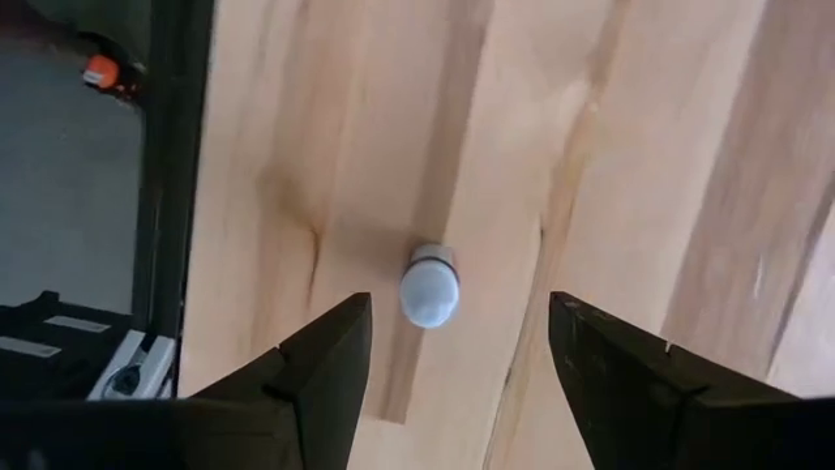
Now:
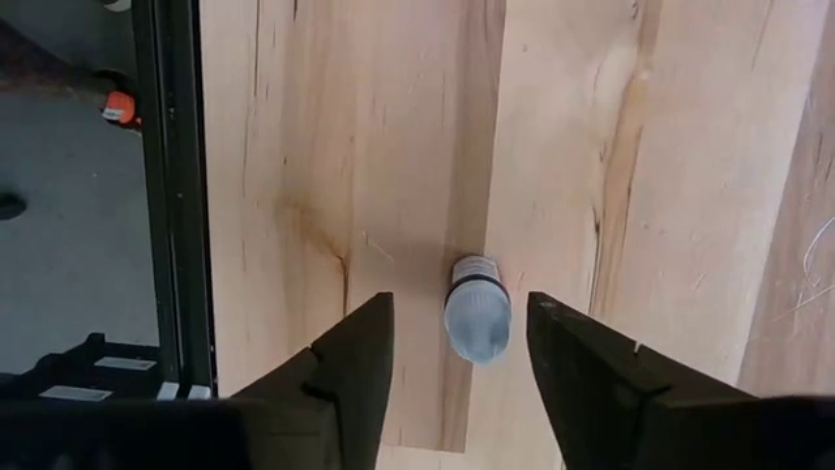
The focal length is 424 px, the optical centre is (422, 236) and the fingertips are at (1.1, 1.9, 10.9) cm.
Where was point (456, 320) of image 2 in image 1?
[411, 291]
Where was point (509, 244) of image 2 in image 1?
[466, 237]
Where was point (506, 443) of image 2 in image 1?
[444, 414]
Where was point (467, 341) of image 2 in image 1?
[420, 310]
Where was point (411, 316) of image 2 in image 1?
[371, 289]
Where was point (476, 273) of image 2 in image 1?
[433, 255]
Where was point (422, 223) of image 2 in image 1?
[391, 211]
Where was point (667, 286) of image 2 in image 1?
[595, 289]
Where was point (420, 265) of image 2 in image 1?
[385, 246]
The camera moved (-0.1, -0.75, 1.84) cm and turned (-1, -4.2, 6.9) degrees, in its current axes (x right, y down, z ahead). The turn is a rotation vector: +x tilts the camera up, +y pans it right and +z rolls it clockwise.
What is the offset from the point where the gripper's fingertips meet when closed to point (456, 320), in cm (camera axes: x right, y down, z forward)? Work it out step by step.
Same point in image 1: (411, 291)
Lens distortion: small
Corrected for the turn = (411, 291) rotated by (1, 4.2, -6.9) degrees = (448, 283)
Shift in y = 283 − 320 = -37 px
Pixels from centre = 283 − 236 = 47 px
Depth = (focal length × move down − pixels from centre × move ahead) / shift = (424 × (-0.75) − 47 × 1.84) / (-37) = (-318 − 86.48) / (-37) = -404.48 / (-37) = 10.9 cm
Right of the camera = (x − centre x) × depth / focal length = (456 − 422) × 10.9 / 424 = 0.9 cm
Down from the camera = (y − centre y) × depth / focal length = (320 − 236) × 10.9 / 424 = 2.2 cm
Offset = (right, down, depth) − fingertips = (0.9, 2.2, 10.9) − (1.1, 1.9, 10.9) = (-0.2, 0.3, 0.0) cm
Between the fingers? yes
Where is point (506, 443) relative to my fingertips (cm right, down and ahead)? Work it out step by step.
Same point in image 1: (444, 414)
Lens distortion: small
Corrected for the turn = (444, 414) rotated by (1, 4.2, -6.9) degrees = (496, 401)
Shift in y = 401 − 443 = -42 px
Pixels from centre = 401 − 236 = 165 px
Depth = (focal length × move down − pixels from centre × move ahead) / shift = (424 × (-0.75) − 165 × 1.84) / (-42) = (-318 − 303.6) / (-42) = -621.6 / (-42) = 14.8 cm
Right of the camera = (x − centre x) × depth / focal length = (506 − 422) × 14.8 / 424 = 2.9 cm
Down from the camera = (y − centre y) × depth / focal length = (443 − 236) × 14.8 / 424 = 7.2 cm
Offset = (right, down, depth) − fingertips = (2.9, 7.2, 14.8) − (1.1, 1.9, 10.9) = (1.8, 5.3, 3.9) cm
Between the fingers? no
